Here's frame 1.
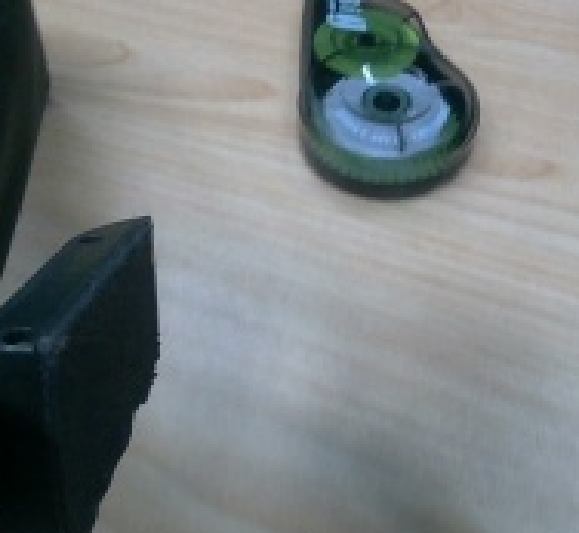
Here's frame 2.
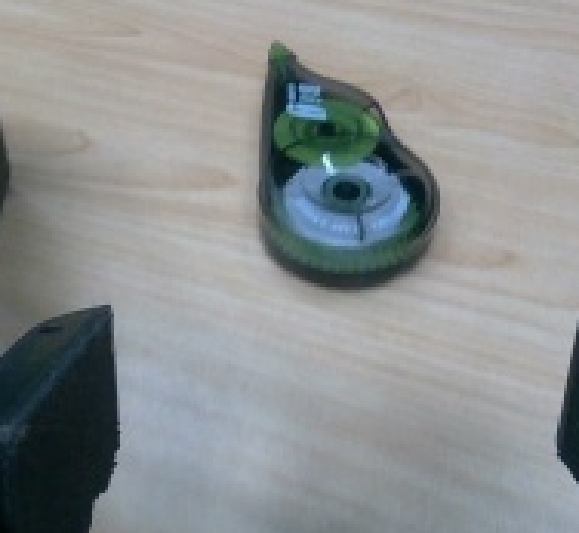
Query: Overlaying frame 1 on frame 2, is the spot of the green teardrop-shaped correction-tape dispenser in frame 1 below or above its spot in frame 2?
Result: above
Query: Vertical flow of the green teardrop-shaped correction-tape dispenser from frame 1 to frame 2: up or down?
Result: down
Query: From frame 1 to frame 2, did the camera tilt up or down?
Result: up
